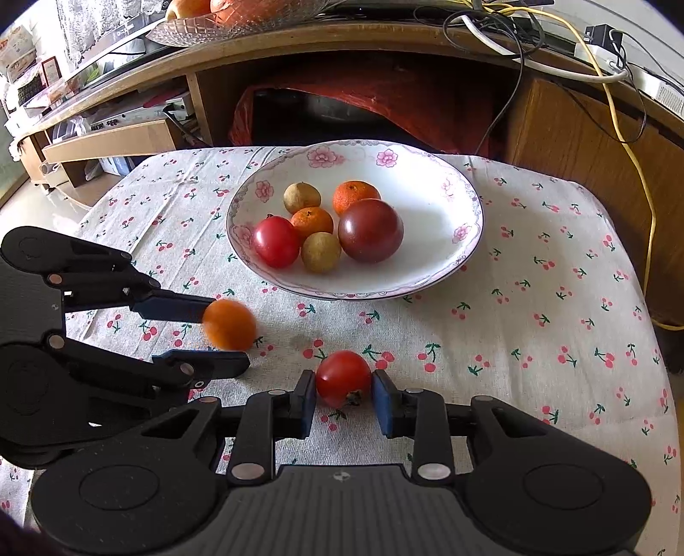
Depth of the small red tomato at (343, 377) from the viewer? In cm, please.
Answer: 13.6 cm
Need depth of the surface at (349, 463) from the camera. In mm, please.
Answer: 144 mm
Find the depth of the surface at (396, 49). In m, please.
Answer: 0.235 m
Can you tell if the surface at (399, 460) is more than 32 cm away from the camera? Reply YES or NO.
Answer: NO
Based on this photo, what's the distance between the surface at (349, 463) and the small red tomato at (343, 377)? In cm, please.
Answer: 4.9 cm
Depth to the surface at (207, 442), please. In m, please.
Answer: 0.069 m
